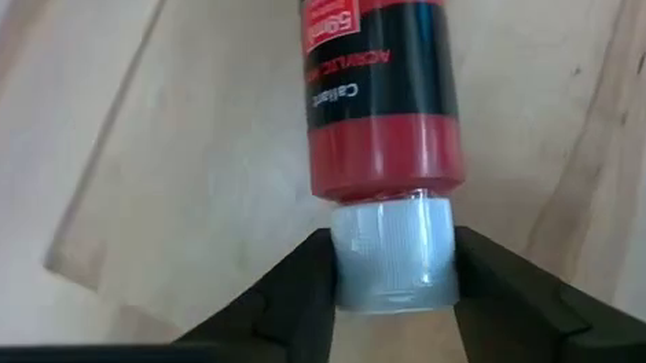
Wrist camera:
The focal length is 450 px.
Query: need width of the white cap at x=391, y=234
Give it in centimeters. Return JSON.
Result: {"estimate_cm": 2.4}
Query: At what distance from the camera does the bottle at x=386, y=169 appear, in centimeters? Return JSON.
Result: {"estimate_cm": 8.8}
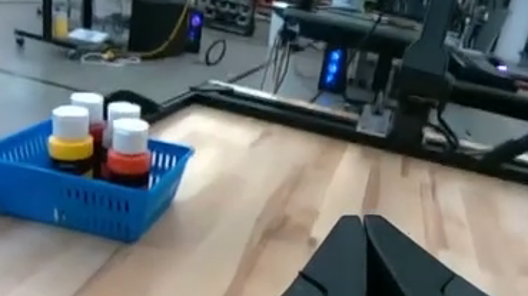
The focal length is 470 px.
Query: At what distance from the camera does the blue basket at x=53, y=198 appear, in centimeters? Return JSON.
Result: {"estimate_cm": 37.7}
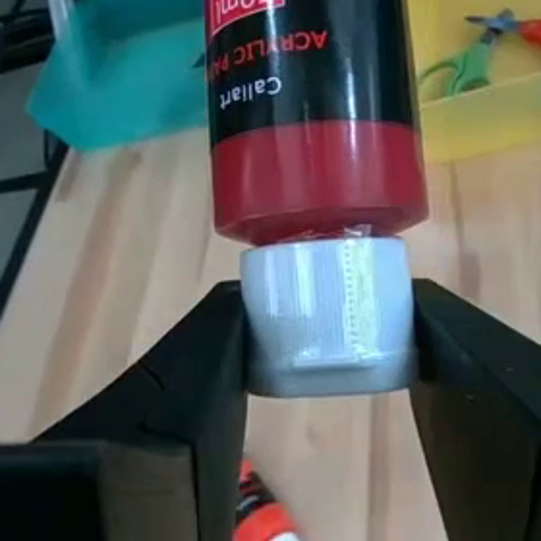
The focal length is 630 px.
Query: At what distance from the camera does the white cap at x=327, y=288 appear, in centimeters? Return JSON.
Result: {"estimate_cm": 8.5}
